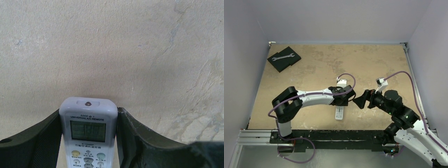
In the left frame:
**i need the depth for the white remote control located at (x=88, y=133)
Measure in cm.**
12.8 cm

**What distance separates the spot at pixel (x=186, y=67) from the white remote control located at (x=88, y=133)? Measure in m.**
0.125 m

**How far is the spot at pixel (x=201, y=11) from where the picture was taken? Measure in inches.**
6.1 in

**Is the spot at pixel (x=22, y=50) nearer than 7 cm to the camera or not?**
no

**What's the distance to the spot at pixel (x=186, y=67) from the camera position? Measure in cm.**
17.1 cm

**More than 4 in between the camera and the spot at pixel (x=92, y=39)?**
yes

